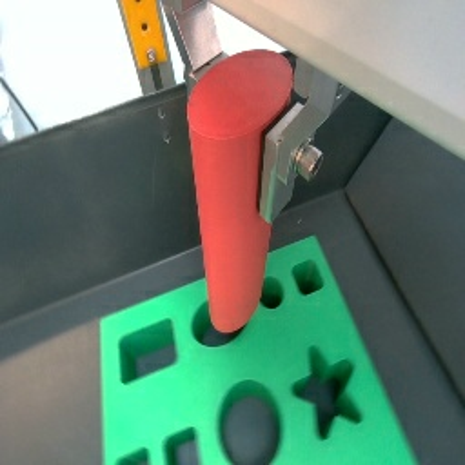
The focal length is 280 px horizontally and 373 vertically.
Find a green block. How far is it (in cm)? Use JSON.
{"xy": [164, 389], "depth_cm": 24.7}
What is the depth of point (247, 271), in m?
0.172
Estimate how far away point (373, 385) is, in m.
0.237
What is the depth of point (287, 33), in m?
0.081
